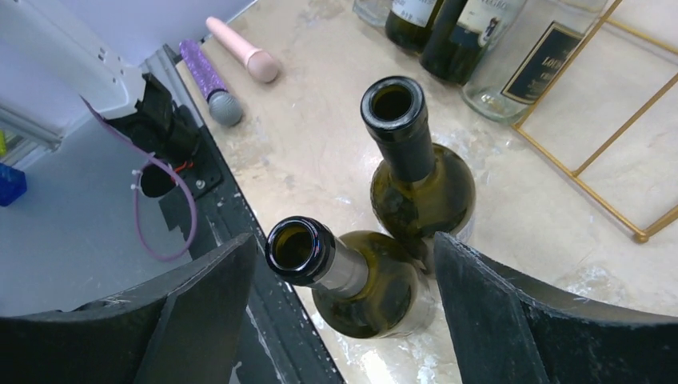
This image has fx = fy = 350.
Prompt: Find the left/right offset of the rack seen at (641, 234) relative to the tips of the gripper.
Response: 0.299 m to the right

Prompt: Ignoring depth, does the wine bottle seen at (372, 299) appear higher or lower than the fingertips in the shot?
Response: lower

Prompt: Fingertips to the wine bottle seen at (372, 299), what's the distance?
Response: roughly 0.072 m

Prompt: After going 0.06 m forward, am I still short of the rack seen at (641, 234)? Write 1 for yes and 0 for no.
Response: 1

